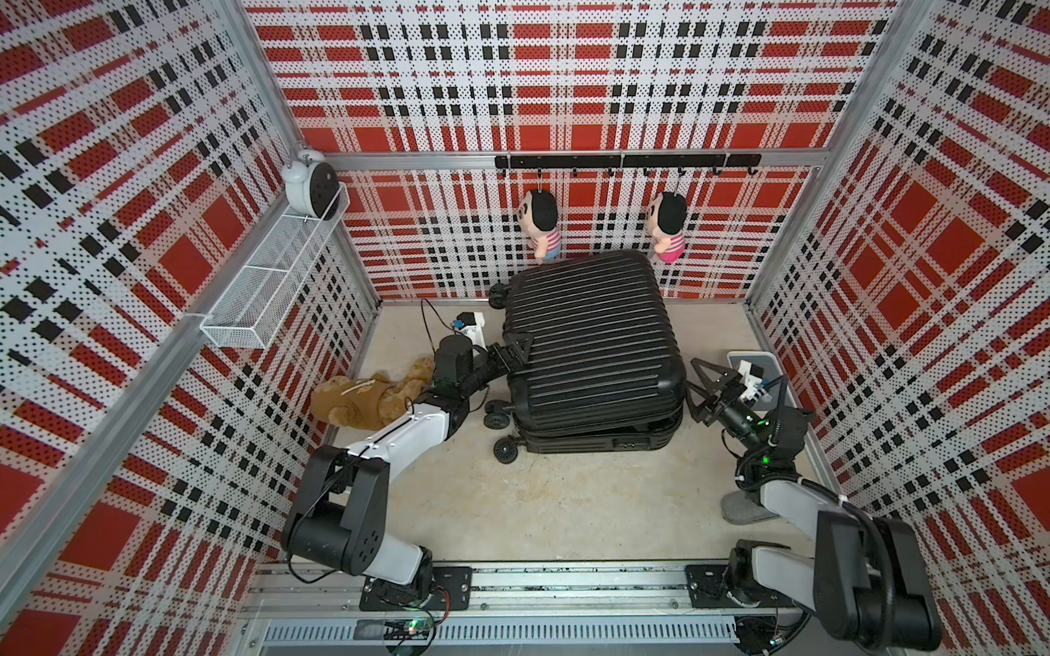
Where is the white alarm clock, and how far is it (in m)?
(313, 187), 0.803 m
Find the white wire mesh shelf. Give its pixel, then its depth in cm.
(253, 309), 70.4 cm
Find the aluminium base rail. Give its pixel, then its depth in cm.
(497, 609), 73.9 cm
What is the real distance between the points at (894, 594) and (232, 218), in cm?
108.7
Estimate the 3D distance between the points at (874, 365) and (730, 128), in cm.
58.7
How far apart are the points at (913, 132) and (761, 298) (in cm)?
56.1
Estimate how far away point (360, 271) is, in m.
1.156
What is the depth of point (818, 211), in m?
0.989
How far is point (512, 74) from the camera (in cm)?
79.9
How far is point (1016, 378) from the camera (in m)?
0.575
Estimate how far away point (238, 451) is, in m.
0.733
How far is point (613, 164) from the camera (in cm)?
90.4
